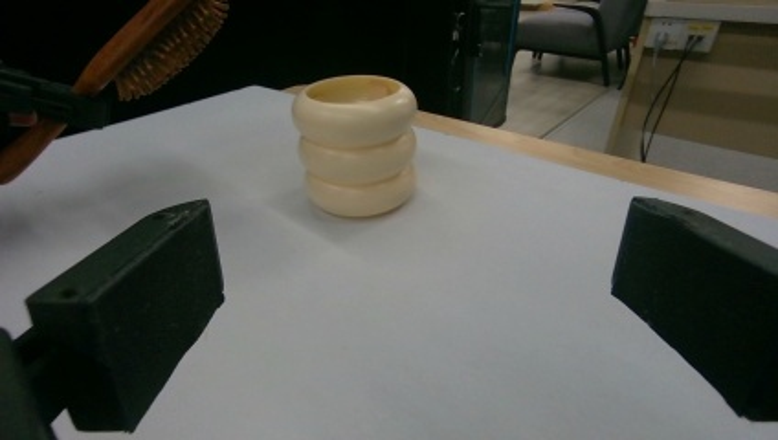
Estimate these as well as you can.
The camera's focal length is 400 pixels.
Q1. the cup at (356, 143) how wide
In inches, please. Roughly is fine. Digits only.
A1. 4

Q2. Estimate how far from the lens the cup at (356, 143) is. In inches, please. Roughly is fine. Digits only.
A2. 12

